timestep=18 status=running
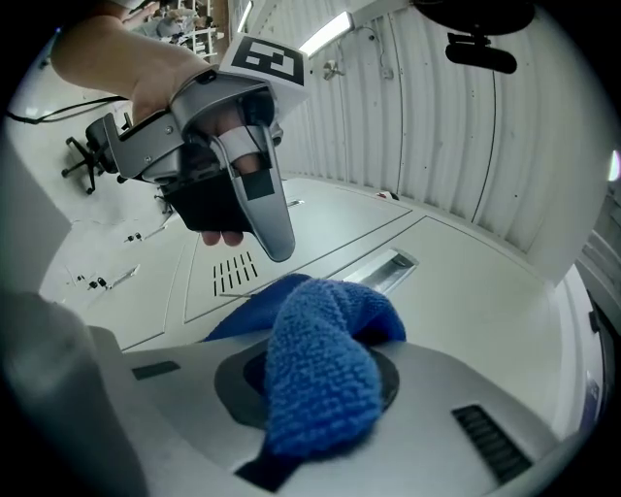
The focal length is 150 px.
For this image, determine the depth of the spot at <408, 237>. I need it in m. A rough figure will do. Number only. 0.20
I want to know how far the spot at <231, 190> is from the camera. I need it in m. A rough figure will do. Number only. 0.10
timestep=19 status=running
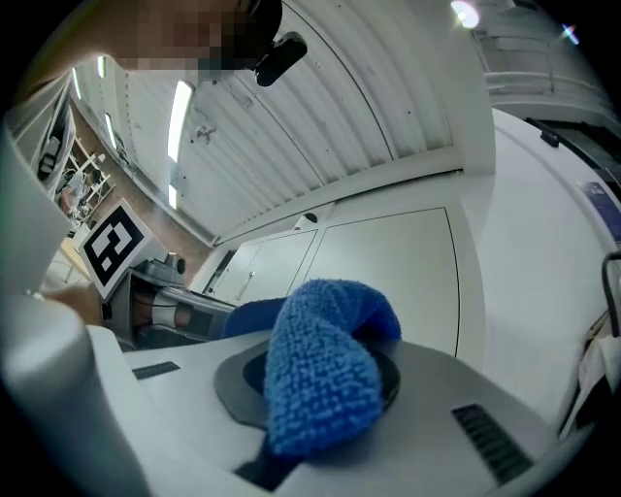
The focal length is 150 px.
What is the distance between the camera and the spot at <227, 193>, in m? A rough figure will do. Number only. 2.37
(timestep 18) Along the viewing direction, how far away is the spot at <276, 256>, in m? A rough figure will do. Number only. 0.12
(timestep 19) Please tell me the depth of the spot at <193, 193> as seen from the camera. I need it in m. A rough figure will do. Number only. 2.82
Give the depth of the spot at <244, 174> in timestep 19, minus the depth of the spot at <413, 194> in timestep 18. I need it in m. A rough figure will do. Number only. 0.67
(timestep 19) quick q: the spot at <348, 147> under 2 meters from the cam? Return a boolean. true
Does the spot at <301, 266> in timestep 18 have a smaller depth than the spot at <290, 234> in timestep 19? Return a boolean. true
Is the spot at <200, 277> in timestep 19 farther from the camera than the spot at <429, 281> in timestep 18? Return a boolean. true
